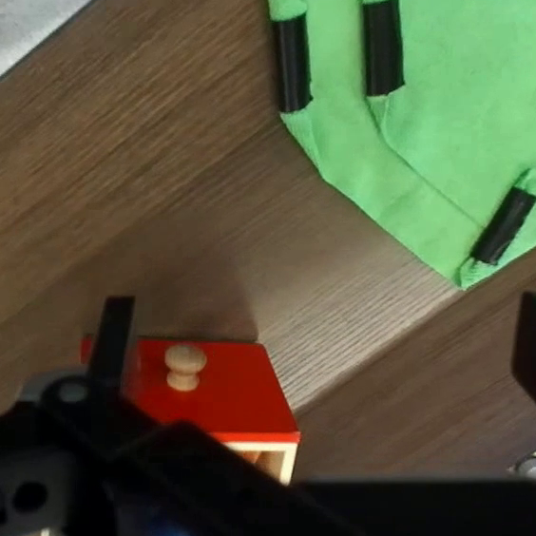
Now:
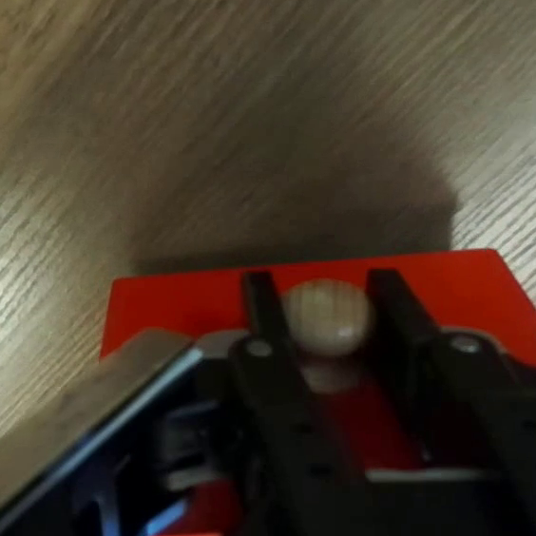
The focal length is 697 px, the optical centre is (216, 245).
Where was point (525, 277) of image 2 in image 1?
[282, 386]
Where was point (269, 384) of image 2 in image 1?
on the gripper
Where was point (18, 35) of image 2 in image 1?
[69, 247]
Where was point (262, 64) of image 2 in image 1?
[175, 277]
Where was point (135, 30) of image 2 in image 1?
[123, 254]
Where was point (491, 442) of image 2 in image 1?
on the gripper
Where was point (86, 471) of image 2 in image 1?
on the gripper
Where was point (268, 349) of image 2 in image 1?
on the gripper
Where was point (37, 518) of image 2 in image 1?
on the gripper
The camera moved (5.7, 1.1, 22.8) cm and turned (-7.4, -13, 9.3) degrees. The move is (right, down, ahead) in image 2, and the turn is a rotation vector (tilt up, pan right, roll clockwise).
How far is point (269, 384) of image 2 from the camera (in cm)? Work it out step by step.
Match in image 1: it moves with the camera, so can't triangulate
Depth ≈ 11.2 cm
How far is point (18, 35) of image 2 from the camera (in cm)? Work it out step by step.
Match in image 1: (69, 247)
Lens distortion: small
Without the rotation = (69, 247) rotated by (7.4, 13, -9.3) degrees = (223, 168)
Disparity in x = 223 - 18 = 205 px
Pixels from centre = 223 - 216 = 7 px
Depth = (focal length · move right - pixels from centre · move ahead) / disparity = (697 · 5.7 - 7 · 22.8) / 205 = (3972.9 - 159.6) / 205 = 3813.3 / 205 = 18.6 cm
